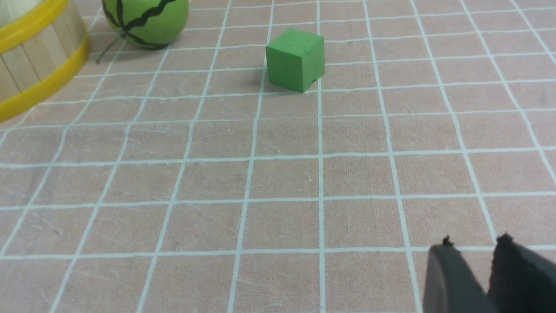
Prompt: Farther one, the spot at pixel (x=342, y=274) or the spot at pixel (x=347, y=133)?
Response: the spot at pixel (x=347, y=133)

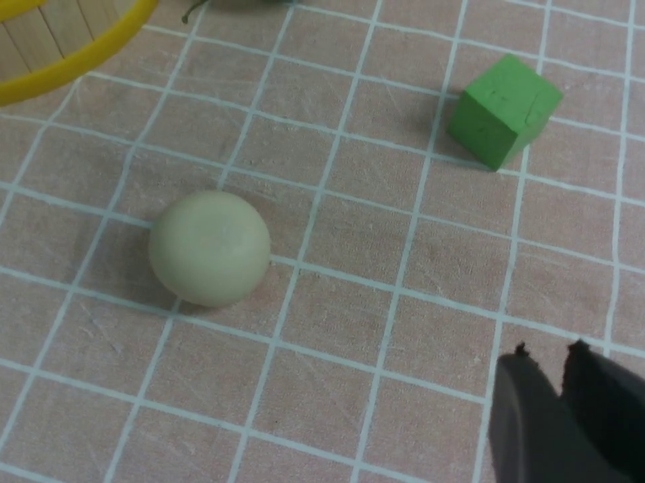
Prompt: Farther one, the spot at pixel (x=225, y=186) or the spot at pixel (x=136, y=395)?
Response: the spot at pixel (x=225, y=186)

